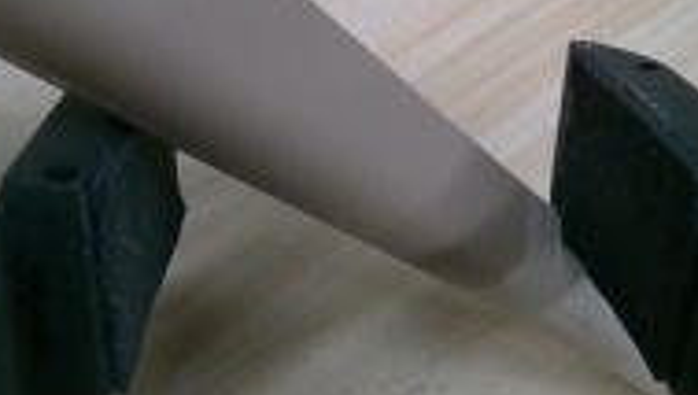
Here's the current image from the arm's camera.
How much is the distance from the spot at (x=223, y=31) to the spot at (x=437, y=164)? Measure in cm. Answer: 2.9 centimetres
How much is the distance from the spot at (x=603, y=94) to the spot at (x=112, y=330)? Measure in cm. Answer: 5.9 centimetres
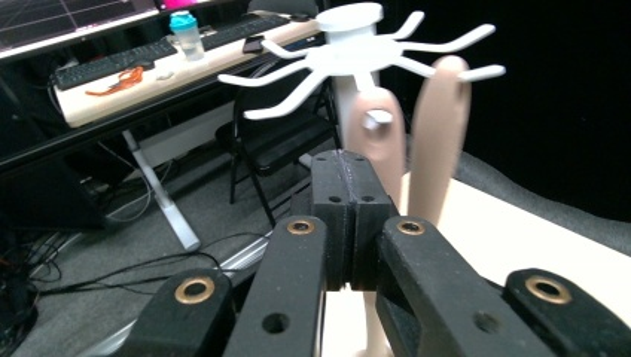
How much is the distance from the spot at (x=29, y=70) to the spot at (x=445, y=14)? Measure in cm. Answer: 163.7 centimetres
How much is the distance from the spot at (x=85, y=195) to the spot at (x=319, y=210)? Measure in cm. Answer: 163.8 centimetres
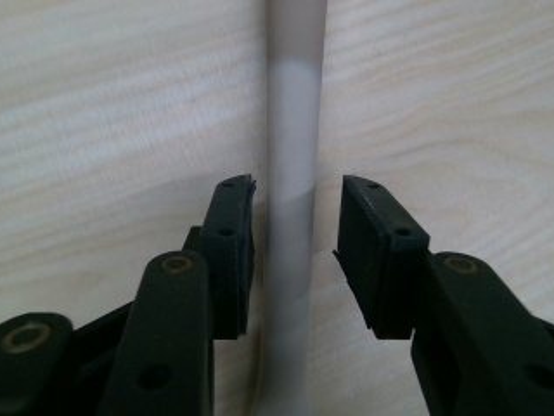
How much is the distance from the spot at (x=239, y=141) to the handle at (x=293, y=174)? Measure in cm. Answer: 3.0 centimetres
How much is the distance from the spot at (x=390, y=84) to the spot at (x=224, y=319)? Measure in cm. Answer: 9.3 centimetres
